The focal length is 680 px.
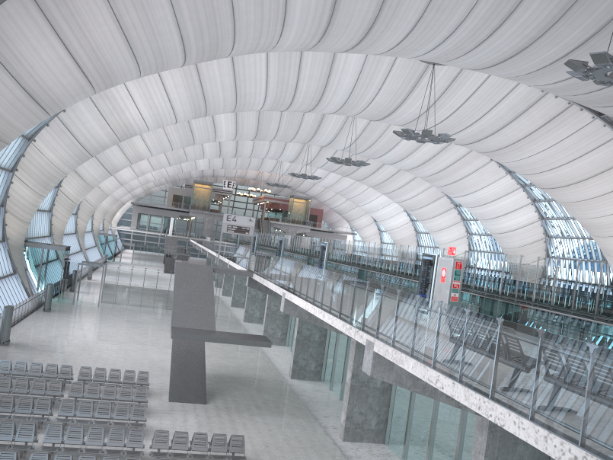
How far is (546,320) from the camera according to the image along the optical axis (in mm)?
15801

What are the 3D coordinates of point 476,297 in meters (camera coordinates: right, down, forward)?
(4.96, 1.97, 19.47)

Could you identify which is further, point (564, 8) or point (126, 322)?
point (126, 322)

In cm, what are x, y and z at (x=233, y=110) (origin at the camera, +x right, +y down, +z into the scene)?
(-523, -861, 4904)

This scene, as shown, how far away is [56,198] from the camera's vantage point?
61.3m

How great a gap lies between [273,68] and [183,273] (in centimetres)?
1854

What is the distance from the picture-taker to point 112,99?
4234 cm

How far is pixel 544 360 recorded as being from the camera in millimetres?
7528

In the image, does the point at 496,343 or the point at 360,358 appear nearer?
the point at 496,343

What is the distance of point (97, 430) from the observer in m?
18.9

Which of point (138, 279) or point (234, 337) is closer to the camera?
point (234, 337)

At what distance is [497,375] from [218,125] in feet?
186

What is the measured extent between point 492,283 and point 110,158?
47505mm

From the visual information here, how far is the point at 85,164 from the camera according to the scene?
60.9m

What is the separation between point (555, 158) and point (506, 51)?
2113 centimetres

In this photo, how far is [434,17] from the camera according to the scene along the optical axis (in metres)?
29.1

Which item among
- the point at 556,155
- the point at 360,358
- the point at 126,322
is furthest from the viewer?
the point at 556,155

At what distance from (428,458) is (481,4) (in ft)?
61.0

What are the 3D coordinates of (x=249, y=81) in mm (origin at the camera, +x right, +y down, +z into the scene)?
(-3703, -9695, 44461)

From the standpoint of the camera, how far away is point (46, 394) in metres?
23.0

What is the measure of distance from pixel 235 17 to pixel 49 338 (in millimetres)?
19402

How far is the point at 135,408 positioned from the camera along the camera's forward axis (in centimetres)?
2152

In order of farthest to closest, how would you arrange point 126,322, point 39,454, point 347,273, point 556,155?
point 556,155 > point 126,322 > point 347,273 > point 39,454
